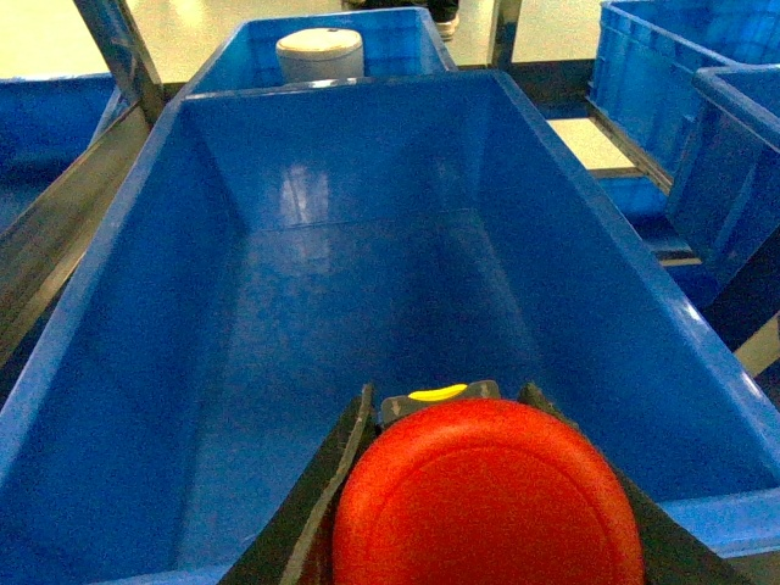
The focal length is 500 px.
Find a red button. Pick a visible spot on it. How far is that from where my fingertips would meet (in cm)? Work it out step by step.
Where the fingertips would meet: at (444, 413), depth: about 10.0 cm
Red button: at (488, 500), depth: about 6.1 cm
Forward = object depth - fingertip depth = 6.1 - 10.0 = -3.9 cm
Right of the fingertips: about 0.2 cm
Down from the fingertips: about 0.2 cm
Straight-line distance = sqrt(forward^2 + right^2 + down^2) = sqrt((-3.9)^2 + 0.2^2 + 0.2^2) = 3.9 cm
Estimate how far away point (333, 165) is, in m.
0.573
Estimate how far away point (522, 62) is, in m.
0.928
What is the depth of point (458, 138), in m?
0.569
